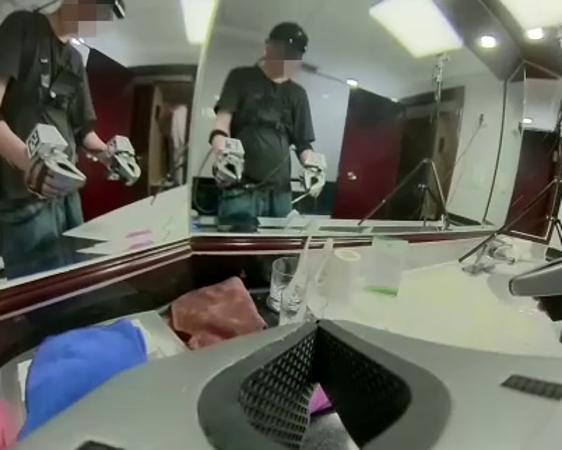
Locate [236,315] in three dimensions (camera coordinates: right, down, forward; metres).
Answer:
(-0.077, 0.153, 0.346)

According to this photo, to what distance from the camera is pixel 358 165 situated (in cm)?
190.4

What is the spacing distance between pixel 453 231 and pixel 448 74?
166.4 cm

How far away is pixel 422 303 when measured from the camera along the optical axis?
1.447ft

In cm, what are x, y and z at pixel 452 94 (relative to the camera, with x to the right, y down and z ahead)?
(141.8, -111.8, 123.5)

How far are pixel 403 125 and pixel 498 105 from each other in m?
1.041

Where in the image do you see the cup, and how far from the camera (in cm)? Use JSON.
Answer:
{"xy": [287, 287], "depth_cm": 41.5}

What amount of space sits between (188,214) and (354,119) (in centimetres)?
188.8

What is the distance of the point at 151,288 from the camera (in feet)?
1.169

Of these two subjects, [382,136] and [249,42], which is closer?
[249,42]

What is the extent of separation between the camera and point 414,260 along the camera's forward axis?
1.988 feet

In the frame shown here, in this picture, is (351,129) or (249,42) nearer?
(249,42)

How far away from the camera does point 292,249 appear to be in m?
0.469

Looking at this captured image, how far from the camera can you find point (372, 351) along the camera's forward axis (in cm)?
6.8

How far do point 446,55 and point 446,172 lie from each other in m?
0.965

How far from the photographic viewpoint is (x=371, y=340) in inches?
3.07

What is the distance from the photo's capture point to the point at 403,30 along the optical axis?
2.168 feet

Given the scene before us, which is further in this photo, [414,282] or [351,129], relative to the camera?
[351,129]
